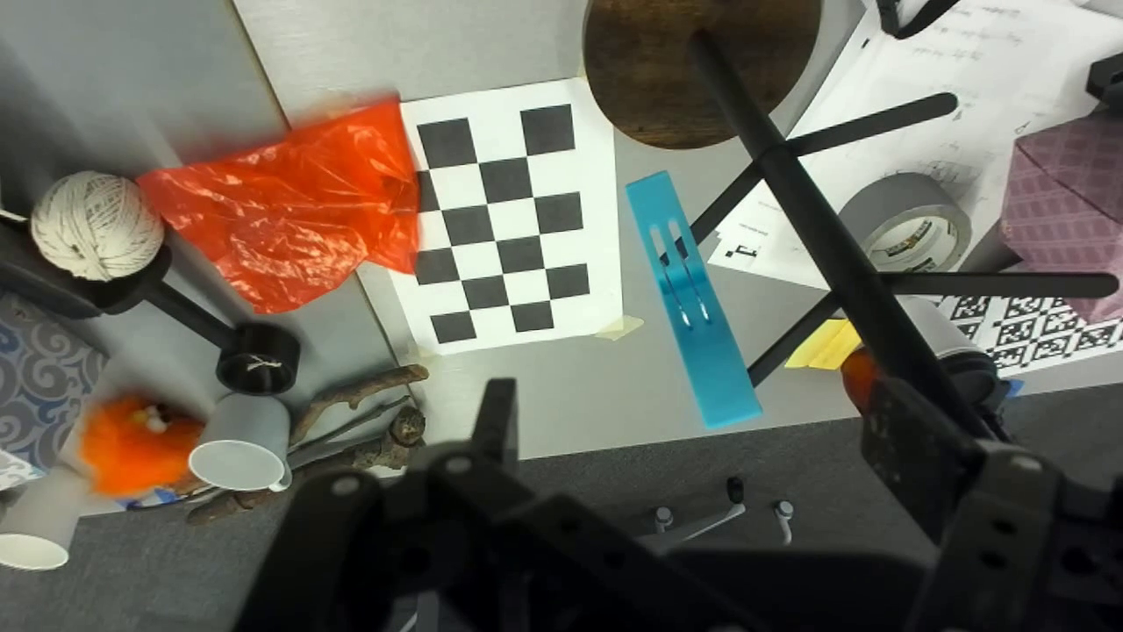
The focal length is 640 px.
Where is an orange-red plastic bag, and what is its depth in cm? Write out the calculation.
Location: (294, 209)
Edges: (198, 248), (416, 181)
Size in the image = sqrt((416 - 198)^2 + (248 - 181)^2) = 228 px
Actual size: about 18.3 cm
Depth = focal length * actual size / size in the image = 640 * 18.3 / 228 = 51.4 cm
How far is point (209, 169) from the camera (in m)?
0.468
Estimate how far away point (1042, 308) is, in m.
0.712
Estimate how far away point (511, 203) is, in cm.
55.4
